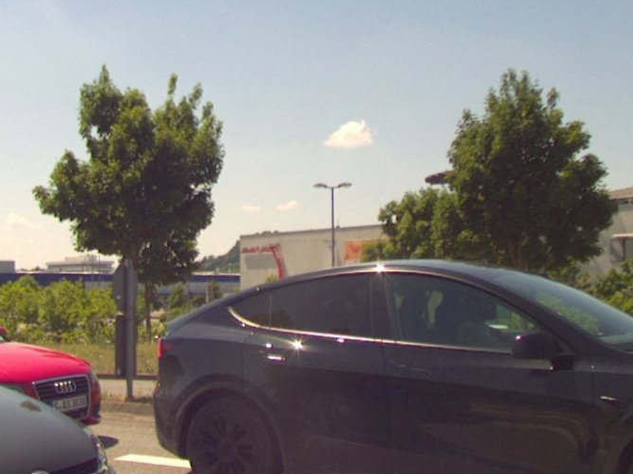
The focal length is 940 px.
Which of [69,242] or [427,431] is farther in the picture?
[69,242]

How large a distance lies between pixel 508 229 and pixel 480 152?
239 centimetres

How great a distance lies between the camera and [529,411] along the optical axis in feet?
17.9

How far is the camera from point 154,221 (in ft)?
90.1

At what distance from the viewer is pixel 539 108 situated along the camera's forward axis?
29707mm

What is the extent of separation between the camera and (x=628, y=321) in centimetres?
687

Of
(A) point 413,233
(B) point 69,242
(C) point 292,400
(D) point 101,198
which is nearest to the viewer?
(C) point 292,400

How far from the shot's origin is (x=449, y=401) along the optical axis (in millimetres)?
5703

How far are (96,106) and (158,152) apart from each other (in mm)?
2824

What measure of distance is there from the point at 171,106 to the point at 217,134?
5.43ft

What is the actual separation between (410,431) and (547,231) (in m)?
24.9

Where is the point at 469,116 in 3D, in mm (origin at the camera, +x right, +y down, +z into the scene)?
(4623, -3622, 30674)

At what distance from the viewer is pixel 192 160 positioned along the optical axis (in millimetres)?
27184

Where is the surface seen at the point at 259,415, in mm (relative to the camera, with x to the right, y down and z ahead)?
(-377, 1148, 6219)

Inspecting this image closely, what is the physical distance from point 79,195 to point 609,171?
1578 cm

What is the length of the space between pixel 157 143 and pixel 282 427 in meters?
21.4

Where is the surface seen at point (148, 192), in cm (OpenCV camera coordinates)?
(-516, -132, 2855)

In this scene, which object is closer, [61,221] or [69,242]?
[61,221]

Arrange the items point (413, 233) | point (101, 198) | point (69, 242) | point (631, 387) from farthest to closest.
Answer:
point (413, 233) → point (69, 242) → point (101, 198) → point (631, 387)

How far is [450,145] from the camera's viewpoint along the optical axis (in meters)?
30.6

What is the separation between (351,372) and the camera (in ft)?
19.6

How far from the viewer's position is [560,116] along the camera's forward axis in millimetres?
30734

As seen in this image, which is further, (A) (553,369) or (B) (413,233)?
(B) (413,233)
